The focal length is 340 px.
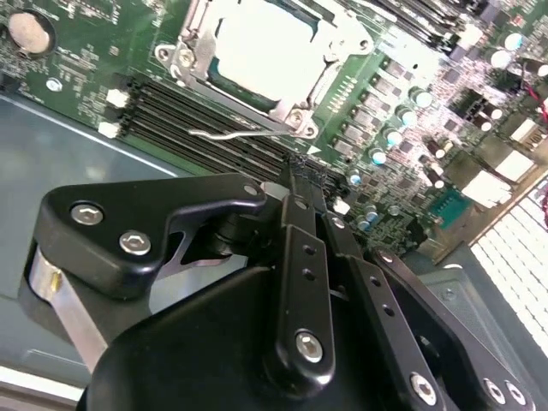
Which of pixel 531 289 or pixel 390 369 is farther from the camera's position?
pixel 531 289

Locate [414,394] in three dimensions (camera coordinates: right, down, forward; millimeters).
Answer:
(26, 35, 62)

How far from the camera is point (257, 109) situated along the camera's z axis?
19.9 centimetres

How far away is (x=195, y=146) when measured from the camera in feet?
0.702

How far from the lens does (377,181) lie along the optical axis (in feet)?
0.740

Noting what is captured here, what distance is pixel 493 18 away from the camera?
0.520ft

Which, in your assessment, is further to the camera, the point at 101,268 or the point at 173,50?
the point at 173,50

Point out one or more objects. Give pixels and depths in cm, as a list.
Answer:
- green motherboard (77, 77): 19.5 cm
- bright silver cpu cover (198, 33): 17.5 cm

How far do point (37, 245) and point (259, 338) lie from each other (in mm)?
52

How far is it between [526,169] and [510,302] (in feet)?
0.243

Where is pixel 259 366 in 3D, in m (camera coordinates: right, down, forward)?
(-0.002, 0.030, 0.063)

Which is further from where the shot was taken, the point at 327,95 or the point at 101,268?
the point at 327,95

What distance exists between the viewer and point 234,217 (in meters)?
0.106

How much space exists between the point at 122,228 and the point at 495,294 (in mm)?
190

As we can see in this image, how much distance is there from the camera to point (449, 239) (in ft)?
0.731

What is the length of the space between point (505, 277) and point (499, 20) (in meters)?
0.134

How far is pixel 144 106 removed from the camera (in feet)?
0.654

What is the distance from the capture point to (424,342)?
0.312ft
